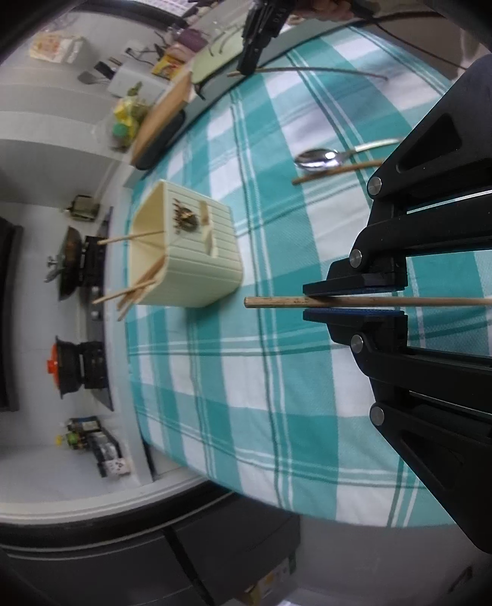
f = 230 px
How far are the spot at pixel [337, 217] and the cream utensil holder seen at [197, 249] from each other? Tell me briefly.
Best guess: 17.1 cm.

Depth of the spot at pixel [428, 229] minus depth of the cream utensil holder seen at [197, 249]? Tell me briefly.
Close to -23.6 cm.

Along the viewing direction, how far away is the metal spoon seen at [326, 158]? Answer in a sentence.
The camera is 23.3 cm from the metal spoon seen at [326, 158].

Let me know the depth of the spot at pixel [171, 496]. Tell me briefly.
Depth: 50.9 cm.

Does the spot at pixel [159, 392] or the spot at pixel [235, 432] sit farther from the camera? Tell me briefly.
My answer is the spot at pixel [159, 392].

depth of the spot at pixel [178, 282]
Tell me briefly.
Estimated at 27.0 cm.

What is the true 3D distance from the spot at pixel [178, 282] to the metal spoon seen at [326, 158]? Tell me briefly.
Somewhere around 23.6 cm.

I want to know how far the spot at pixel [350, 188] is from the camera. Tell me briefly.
About 22.7 cm from the camera.

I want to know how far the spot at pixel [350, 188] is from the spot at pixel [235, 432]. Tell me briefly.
I get 37.3 cm.

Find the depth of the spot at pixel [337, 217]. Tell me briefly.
Approximately 24.0 cm.

